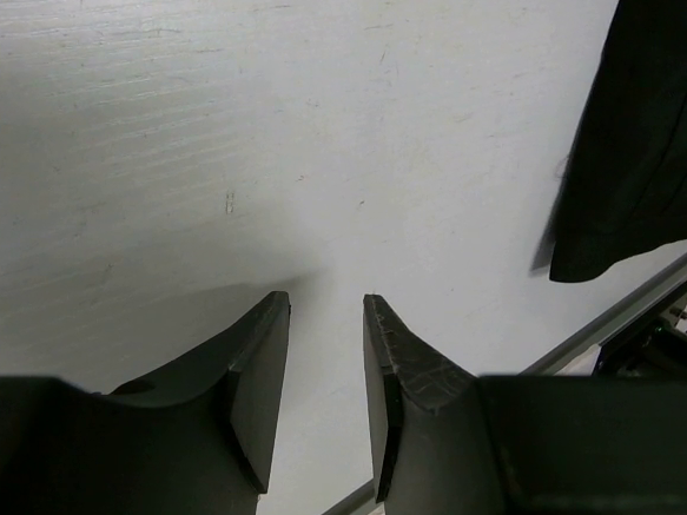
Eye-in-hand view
1. Which has the larger distance to the camera, the spot at (431,45) or the spot at (91,79)?
The spot at (431,45).
2. Quick one: the spot at (372,246) nearer the lens than the spot at (158,109)?
No.
3. Compute the norm of the vector from the spot at (91,79) to the spot at (174,316). No need to be exact.
About 74 millimetres.
